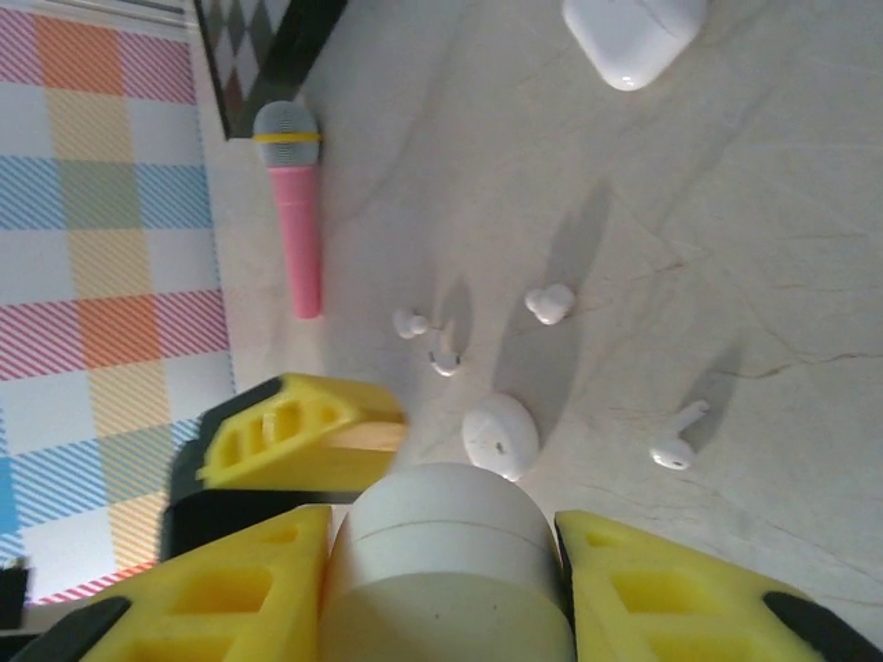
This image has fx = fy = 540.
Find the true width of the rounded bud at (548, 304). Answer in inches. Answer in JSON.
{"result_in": 0.8}
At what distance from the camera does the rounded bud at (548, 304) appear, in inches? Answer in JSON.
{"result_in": 10.4}
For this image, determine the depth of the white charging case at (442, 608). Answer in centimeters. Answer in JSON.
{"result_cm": 6.8}
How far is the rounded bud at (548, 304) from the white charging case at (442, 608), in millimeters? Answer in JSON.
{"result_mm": 208}
